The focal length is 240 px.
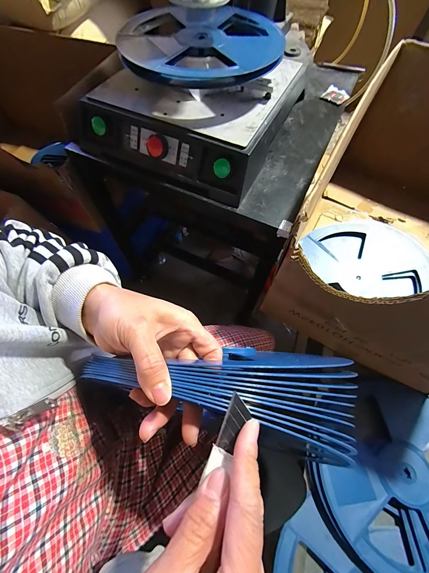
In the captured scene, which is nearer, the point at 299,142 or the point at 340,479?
the point at 340,479

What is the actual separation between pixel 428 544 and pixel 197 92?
3.024 ft

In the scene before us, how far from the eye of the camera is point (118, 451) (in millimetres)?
317

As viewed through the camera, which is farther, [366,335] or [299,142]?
[299,142]

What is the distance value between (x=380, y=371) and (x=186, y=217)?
2.476 feet

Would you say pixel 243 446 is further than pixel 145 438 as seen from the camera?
No

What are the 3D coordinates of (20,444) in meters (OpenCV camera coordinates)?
(-0.139, 0.113, 0.171)

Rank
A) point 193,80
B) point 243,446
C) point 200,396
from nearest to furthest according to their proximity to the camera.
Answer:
point 243,446 → point 200,396 → point 193,80

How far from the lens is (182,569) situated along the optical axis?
0.118 m

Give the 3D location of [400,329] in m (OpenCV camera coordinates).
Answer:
(0.291, 0.067, 0.374)

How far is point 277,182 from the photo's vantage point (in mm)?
519

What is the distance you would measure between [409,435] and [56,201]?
1.049 m

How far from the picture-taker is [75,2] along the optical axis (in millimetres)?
741

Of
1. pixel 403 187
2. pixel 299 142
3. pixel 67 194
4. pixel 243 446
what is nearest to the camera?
pixel 243 446

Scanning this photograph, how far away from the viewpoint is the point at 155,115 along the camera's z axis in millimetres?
465

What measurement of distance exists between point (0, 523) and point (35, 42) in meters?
1.115

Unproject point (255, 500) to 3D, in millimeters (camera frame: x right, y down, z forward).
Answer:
(22, 114, 127)

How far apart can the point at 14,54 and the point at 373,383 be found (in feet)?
4.516

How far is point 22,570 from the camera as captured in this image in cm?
16.6

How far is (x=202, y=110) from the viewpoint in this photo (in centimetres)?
47.2

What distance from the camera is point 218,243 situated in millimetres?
1221

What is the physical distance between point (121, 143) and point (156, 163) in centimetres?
9.1

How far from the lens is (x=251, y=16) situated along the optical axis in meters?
0.528
